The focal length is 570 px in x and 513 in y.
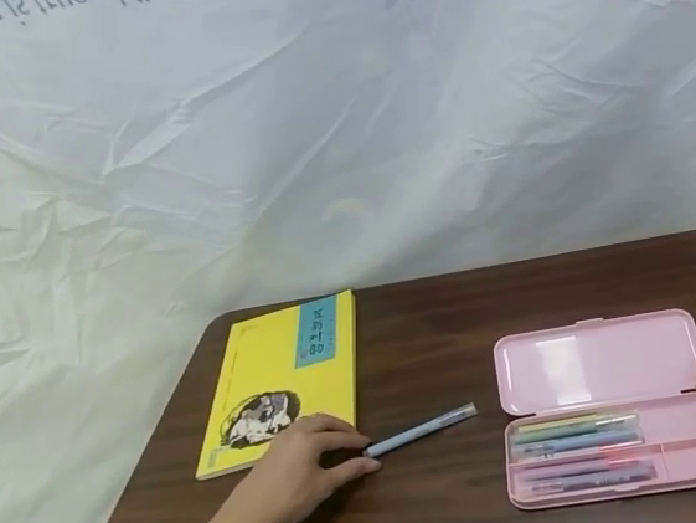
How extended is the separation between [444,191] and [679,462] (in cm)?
39.9

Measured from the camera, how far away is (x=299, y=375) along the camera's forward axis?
0.71 metres

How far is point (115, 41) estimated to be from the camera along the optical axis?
569 millimetres

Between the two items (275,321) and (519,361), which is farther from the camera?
(275,321)

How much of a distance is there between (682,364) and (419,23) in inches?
17.17

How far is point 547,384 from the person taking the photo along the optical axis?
20.52 inches

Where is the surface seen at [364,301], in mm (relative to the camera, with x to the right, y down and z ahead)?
(23, 58, 789)

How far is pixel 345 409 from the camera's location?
631 mm

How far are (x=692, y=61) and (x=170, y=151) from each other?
1.728 feet

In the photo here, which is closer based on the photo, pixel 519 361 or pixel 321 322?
pixel 519 361

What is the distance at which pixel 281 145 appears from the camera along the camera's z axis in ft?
2.09

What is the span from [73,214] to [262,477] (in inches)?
14.93

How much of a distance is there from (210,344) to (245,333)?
50 millimetres

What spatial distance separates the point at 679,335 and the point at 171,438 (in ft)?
1.84

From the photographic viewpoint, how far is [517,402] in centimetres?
53.1

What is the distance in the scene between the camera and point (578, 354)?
1.691ft

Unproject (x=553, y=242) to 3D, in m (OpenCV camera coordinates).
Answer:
(0.257, -0.027, 0.703)

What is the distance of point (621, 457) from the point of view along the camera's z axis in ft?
1.50

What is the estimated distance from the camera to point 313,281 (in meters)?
0.81

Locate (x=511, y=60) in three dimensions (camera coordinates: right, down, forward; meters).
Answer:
(0.152, -0.214, 0.532)
